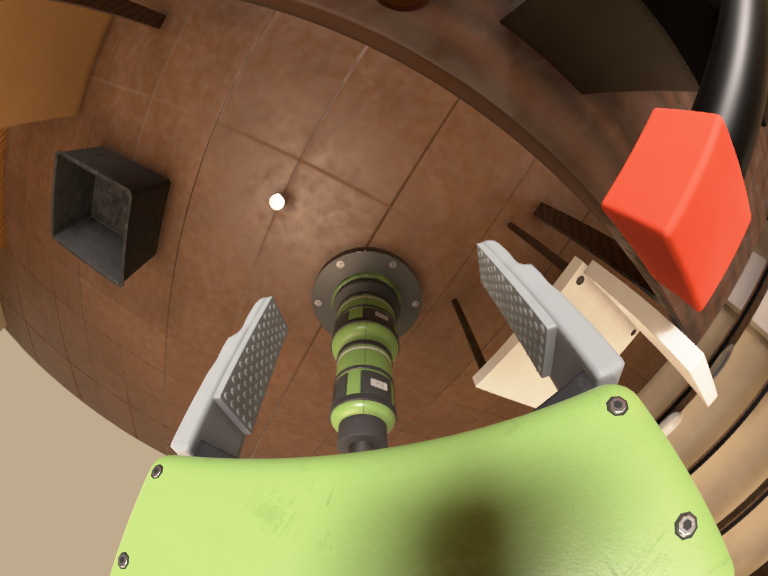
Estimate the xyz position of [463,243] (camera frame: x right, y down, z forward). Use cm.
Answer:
(29.3, -16.4, 106.1)

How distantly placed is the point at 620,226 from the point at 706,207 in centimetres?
2.7

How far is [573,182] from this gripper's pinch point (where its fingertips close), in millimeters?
243

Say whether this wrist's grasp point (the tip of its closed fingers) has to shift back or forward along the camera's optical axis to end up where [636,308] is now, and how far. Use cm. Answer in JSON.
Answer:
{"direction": "forward", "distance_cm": 28.9}

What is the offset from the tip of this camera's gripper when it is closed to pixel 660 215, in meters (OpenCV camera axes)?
(0.065, -0.017, -0.102)

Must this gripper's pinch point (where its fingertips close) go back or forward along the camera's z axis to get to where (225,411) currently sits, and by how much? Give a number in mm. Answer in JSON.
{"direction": "back", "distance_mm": 58}

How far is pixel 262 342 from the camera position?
0.124 meters

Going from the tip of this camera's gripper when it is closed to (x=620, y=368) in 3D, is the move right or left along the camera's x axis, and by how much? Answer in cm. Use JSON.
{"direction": "right", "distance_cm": 6.2}

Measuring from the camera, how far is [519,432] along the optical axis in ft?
0.131

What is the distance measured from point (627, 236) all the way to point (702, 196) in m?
0.028

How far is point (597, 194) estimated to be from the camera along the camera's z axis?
233mm

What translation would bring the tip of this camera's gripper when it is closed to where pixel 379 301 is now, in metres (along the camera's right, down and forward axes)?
(-0.011, 0.043, 0.809)

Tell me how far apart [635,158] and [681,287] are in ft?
0.126

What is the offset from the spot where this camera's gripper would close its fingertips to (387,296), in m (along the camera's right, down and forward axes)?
(0.016, 0.029, 0.884)

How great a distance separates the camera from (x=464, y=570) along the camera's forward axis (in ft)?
0.078

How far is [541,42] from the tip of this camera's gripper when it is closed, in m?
0.234

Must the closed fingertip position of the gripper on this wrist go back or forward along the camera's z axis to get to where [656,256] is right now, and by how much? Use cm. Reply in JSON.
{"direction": "back", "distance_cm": 9.1}

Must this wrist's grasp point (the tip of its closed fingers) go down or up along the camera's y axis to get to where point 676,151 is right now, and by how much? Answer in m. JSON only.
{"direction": "up", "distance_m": 0.034}

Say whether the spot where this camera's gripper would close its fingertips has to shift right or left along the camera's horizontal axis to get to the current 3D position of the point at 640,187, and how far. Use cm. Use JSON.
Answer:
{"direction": "right", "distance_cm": 6.7}

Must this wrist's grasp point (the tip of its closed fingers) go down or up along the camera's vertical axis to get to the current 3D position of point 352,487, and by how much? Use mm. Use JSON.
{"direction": "down", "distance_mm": 30}
